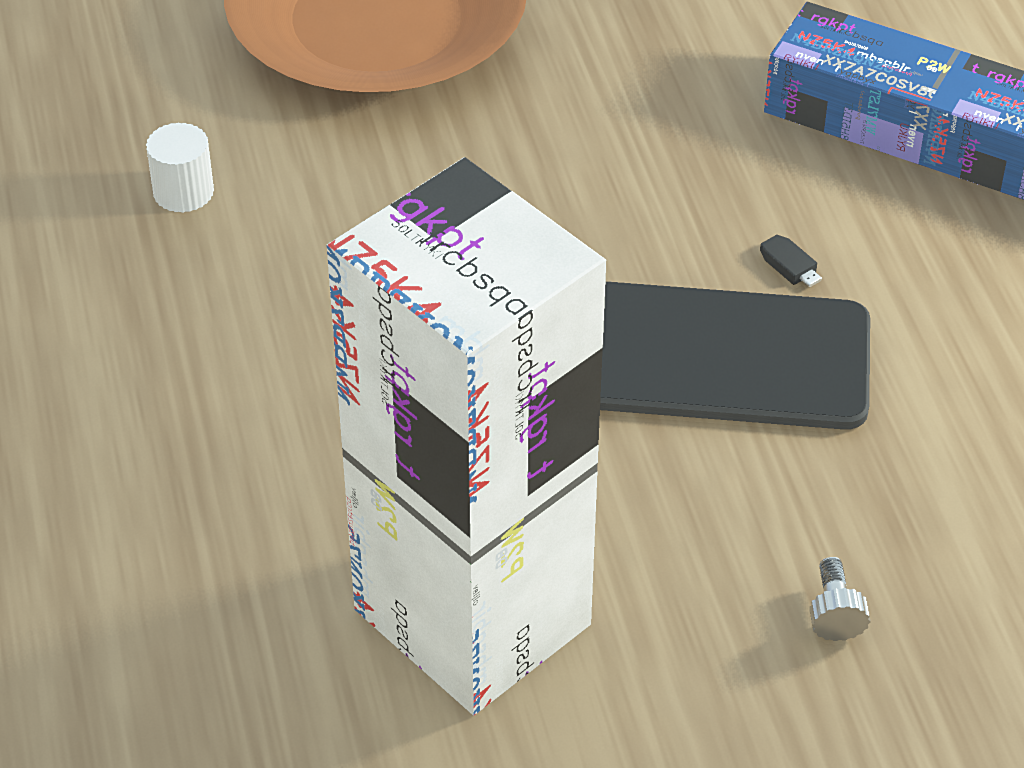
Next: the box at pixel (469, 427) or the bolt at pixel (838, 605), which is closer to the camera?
The box
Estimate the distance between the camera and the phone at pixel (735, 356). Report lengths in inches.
Roughly 44.1 inches
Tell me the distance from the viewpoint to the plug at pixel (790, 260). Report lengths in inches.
Roughly 45.8 inches
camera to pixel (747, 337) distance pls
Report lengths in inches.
Roughly 44.5 inches
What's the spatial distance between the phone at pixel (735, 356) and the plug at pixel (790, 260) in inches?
Roughly 2.7 inches
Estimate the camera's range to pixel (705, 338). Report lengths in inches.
Roughly 44.4 inches
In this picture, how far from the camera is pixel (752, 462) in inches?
Roughly 42.9 inches
